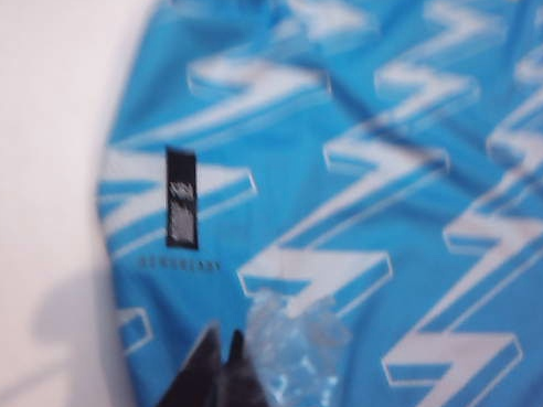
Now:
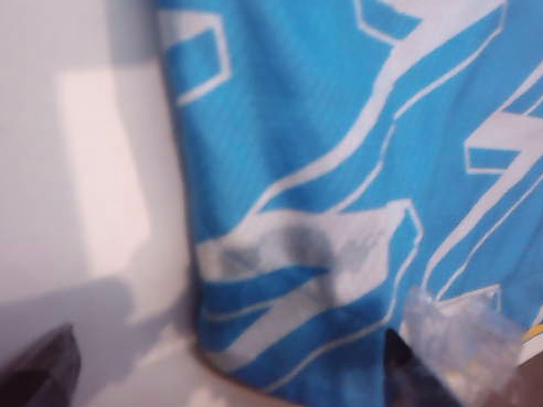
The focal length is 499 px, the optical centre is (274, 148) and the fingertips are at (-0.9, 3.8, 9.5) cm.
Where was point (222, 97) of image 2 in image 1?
[147, 348]
